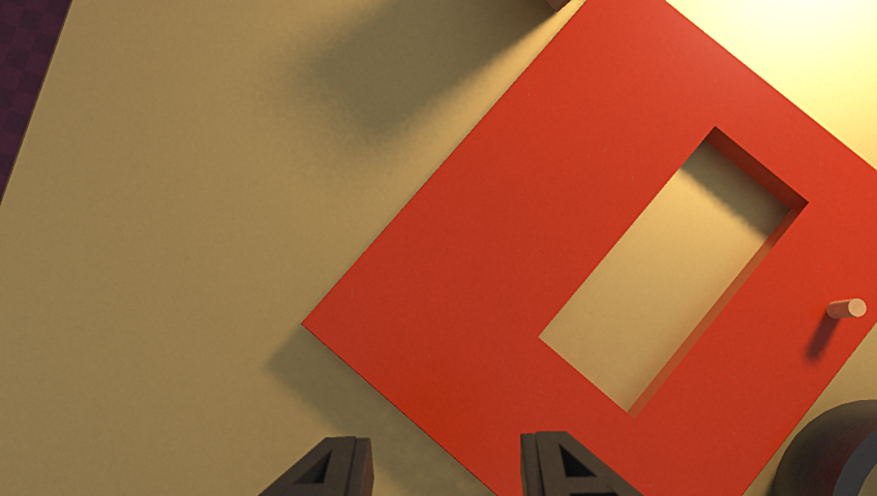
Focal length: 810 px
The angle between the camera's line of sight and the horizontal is 82°.
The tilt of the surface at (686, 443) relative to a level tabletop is 0°.
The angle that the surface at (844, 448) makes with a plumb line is 0°.
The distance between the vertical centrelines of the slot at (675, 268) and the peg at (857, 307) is 67 mm.
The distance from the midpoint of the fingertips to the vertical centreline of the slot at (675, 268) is 113 mm.
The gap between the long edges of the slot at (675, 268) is 50 mm.
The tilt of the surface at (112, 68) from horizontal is 0°.
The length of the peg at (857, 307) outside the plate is 17 mm.
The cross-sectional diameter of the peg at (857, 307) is 7 mm.
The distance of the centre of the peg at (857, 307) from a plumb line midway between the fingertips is 169 mm.
